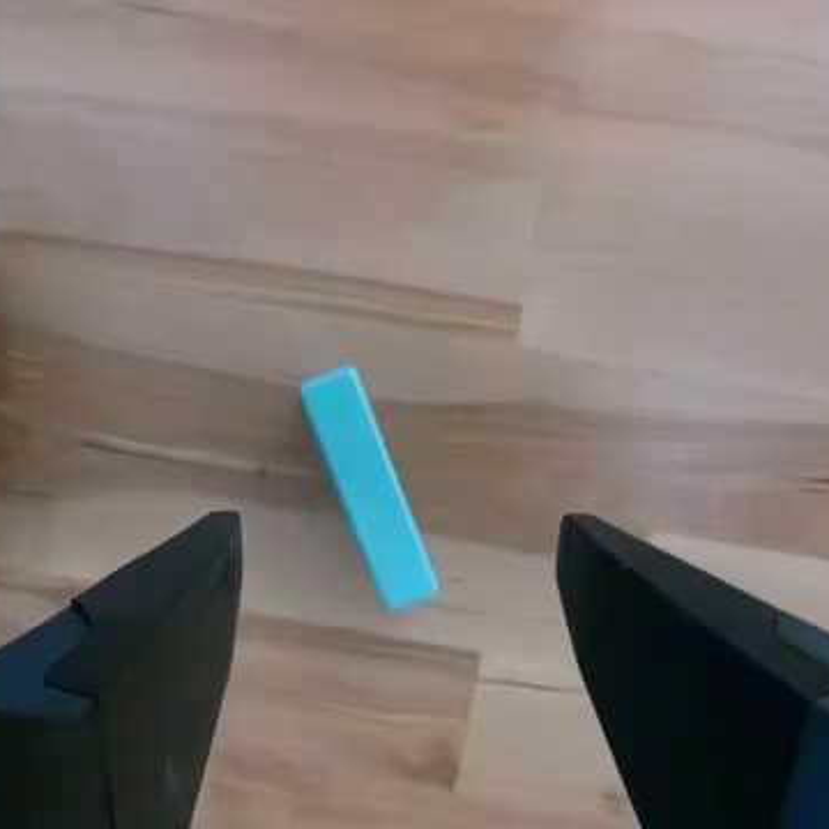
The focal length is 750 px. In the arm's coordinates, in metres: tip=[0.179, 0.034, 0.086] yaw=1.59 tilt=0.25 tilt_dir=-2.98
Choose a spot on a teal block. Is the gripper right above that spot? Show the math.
Teal block: pixel (369, 489)
Going straight down, the gripper lands at: (397, 469)
Offset right in the image ≈ -0.006 m
Offset up in the image ≈ -0.005 m
Image right, in the arm's axes = (cos(yaw), sin(yaw)) = (cos(1.59), sin(1.59)) = (-0.019, 1.000)
Image up, in the arm's axes = (-sin(yaw), cos(yaw)) = (-1.000, -0.019)
Move = offset right × image right + offset up × image up = -0.006 × (-0.019, 1.000) + (-0.005) × (-1.000, -0.019) = (0.005, -0.006) m
Goal = tip + move = (0.179, 0.034) + (0.005, -0.006) = (0.184, 0.028) m
Distance to move = √(0.005² + (-0.006)²) = 0.008 m
Lined up (within 0.02 m)? 0.008 < 0.02, so yes
